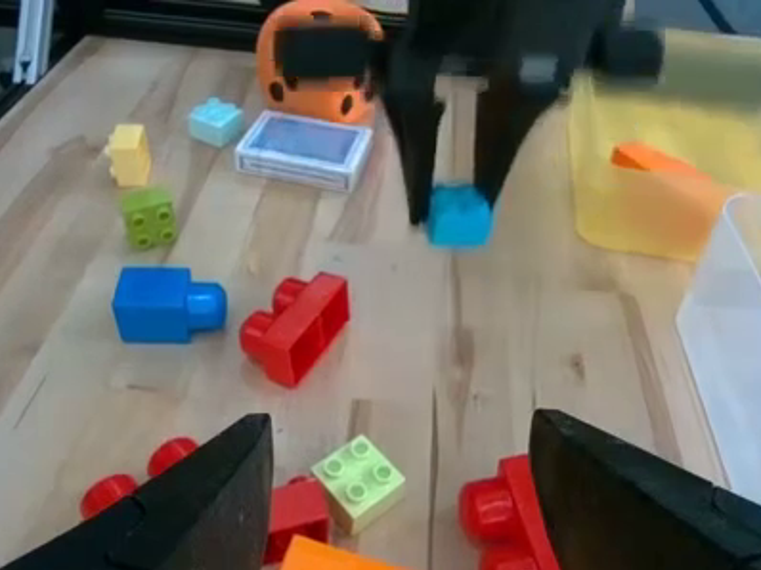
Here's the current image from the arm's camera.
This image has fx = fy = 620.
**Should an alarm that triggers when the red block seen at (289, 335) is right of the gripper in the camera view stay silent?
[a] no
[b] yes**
[b] yes

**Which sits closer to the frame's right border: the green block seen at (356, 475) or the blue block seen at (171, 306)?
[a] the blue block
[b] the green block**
[b] the green block

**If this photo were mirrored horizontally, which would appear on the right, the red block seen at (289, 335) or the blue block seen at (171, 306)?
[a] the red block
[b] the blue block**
[b] the blue block

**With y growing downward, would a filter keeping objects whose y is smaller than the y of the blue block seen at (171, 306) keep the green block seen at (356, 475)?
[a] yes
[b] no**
[b] no

